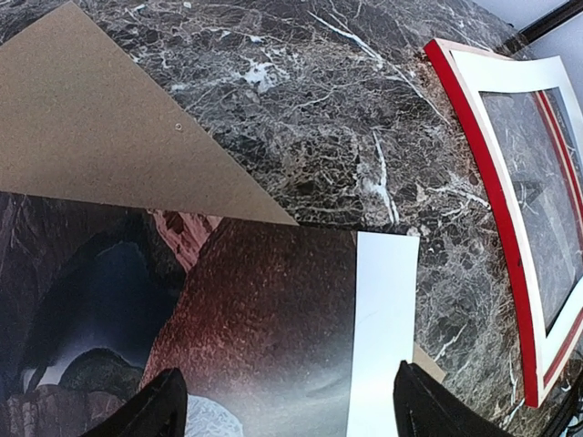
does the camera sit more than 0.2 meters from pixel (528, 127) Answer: Yes
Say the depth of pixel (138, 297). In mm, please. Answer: Close to 144 millimeters.
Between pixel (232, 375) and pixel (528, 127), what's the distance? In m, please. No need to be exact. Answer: Best guess: 0.50 meters.
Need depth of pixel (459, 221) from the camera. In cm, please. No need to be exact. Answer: It's 24 centimeters away.
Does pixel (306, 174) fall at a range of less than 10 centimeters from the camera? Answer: No
